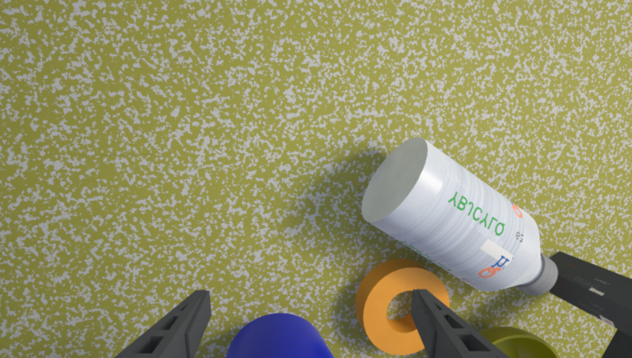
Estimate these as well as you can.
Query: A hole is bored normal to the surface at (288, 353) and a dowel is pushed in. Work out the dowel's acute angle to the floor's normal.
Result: About 86 degrees
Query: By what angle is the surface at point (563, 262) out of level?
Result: About 90 degrees
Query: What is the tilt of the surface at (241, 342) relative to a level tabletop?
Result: About 84 degrees
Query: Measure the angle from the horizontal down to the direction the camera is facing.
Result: About 76 degrees
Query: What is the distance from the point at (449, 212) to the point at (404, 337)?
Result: About 11.1 cm
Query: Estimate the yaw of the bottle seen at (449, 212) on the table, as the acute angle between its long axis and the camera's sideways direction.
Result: About 33 degrees
